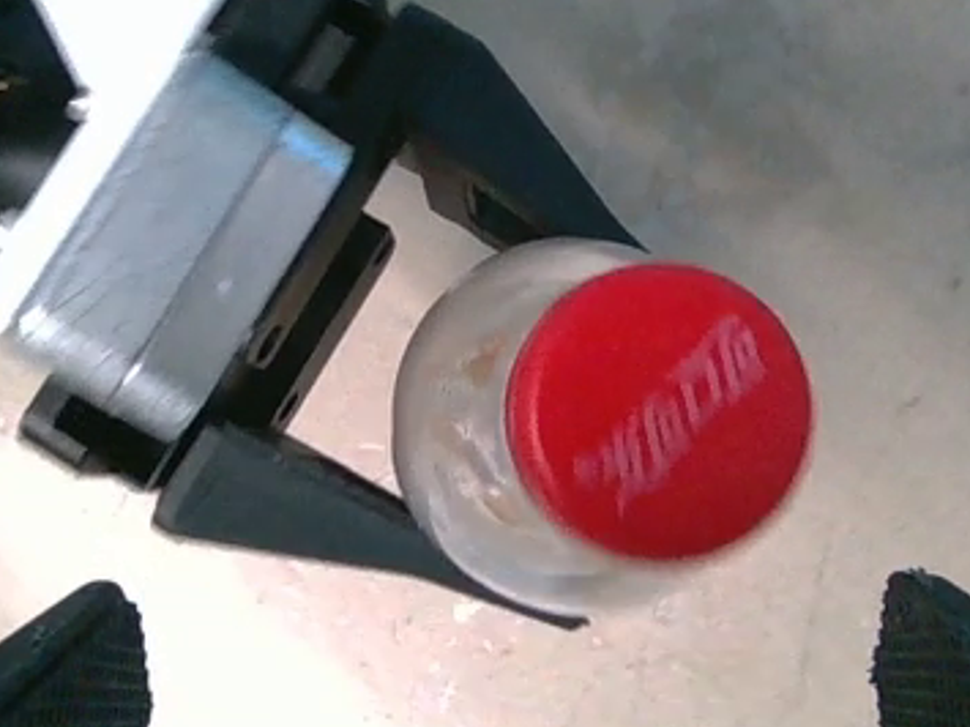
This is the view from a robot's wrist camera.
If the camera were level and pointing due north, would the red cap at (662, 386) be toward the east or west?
east
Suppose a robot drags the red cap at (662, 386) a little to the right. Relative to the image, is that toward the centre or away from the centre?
away from the centre
